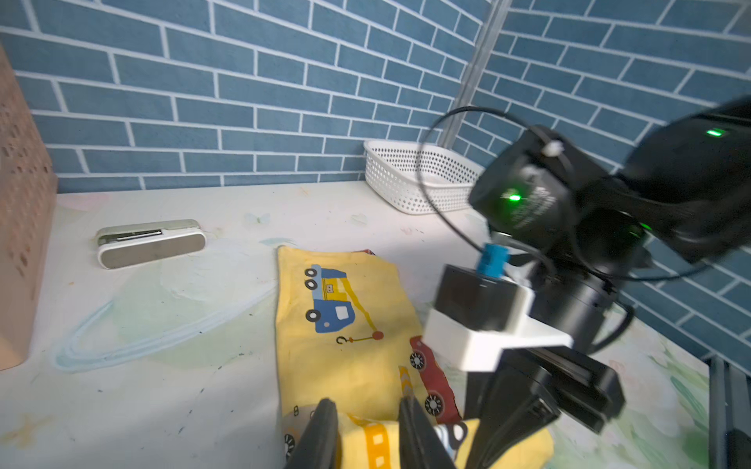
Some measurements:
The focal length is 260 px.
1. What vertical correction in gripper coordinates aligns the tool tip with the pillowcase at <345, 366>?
14.2 centimeters down.
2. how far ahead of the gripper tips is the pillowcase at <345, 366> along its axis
13.7 centimeters.
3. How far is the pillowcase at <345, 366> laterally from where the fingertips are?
2.3 centimeters to the left.
